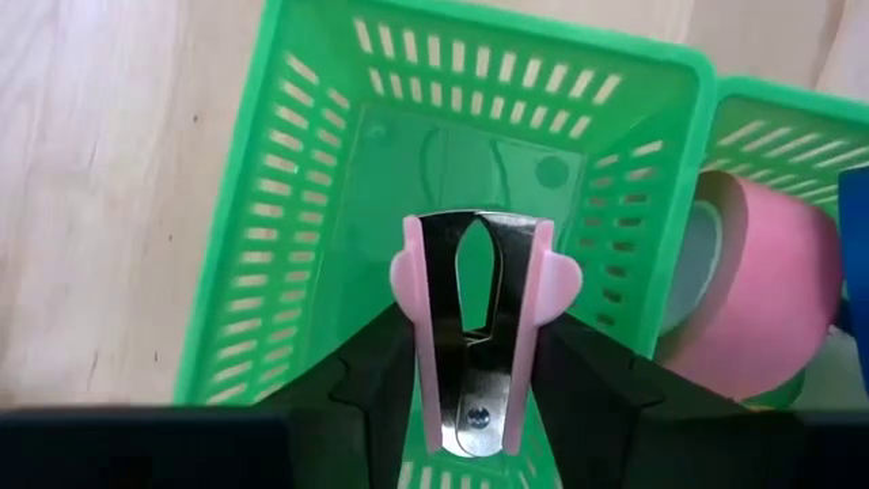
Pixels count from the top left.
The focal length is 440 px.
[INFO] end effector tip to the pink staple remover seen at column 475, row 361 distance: 0.019 metres
